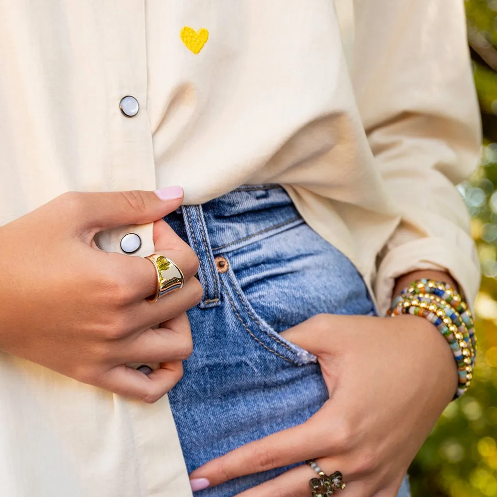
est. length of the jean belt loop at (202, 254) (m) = 0.056
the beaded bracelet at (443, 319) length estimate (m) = 0.071
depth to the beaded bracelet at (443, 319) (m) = 0.687
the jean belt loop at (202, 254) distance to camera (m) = 0.603
